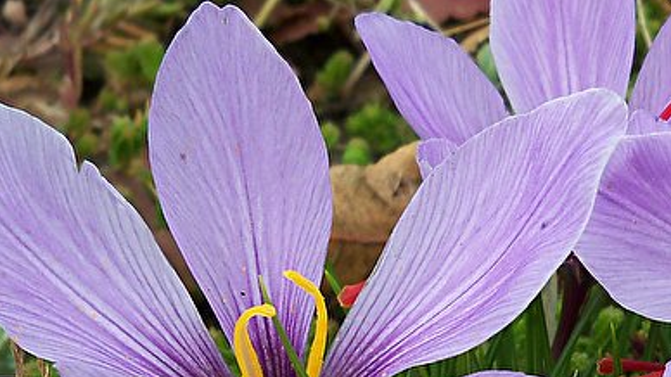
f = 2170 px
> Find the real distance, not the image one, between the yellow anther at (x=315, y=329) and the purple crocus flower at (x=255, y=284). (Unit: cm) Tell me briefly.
Looks like 1.1 centimeters.
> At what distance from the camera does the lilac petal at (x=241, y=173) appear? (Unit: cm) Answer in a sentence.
I'd say 21.2 centimeters.
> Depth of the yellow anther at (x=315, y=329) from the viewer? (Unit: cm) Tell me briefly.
Roughly 20.9 centimeters from the viewpoint.
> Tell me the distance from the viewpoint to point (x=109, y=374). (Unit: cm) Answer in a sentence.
It's 20.5 centimeters away.
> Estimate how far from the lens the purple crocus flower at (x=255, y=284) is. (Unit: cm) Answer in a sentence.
It's 21.6 centimeters away.
